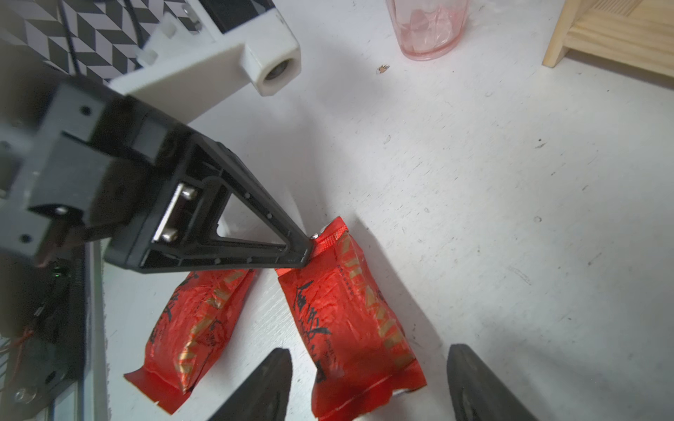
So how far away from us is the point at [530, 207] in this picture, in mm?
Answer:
134
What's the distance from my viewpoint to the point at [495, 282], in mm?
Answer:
126
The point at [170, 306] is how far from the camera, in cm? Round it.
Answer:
16
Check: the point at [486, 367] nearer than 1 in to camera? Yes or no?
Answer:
no
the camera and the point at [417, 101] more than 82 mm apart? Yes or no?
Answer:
yes
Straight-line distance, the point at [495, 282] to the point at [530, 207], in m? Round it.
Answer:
0.05
